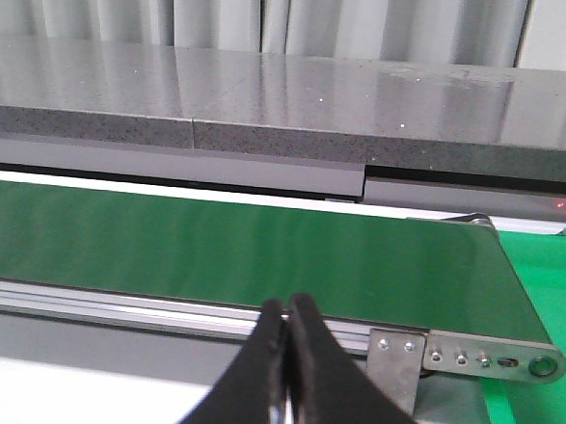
Relative to the camera, pixel [58, 391] sits at a depth of 0.334 m.
The real-world distance between pixel [437, 162] and pixel [273, 12] is approximately 0.768 m.
Of pixel [283, 304] and pixel [22, 125], nearest the camera position is pixel [283, 304].
The real-world distance between pixel [58, 391] and pixel [283, 304] is approximately 0.177 m.
Between pixel [332, 340] and pixel [273, 12], the greater distance from the camera belongs to pixel [273, 12].
The segment joining pixel [22, 125] and pixel [332, 340] has a length of 0.660 m.
Seen from the camera, pixel [437, 162] lies at a depth of 0.570 m.
Relative to the camera, pixel [393, 412] sits at a depth of 0.068 m.
